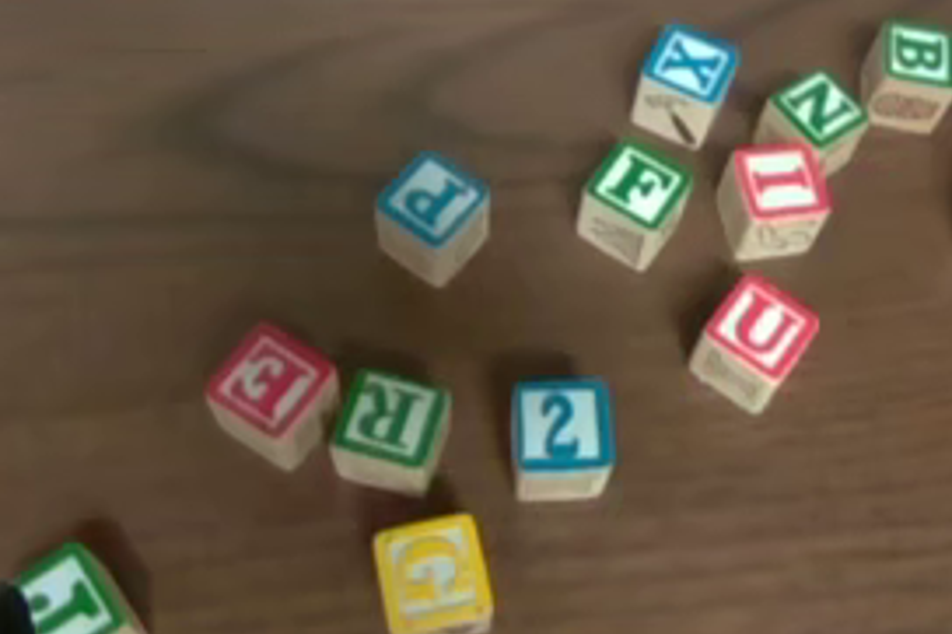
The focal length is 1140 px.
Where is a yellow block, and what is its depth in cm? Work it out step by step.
Position in the image: (435, 579)
Endpoints: (382, 595), (487, 569)
Size in the image = sqrt((487 - 382)^2 + (595 - 569)^2) = 108 px
True size: about 3.1 cm
Depth = focal length * true size / size in the image = 1140 * 3.1 / 108 = 32.7 cm
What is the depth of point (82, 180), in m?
0.42
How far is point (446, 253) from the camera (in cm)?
39.4
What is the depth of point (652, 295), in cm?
41.6
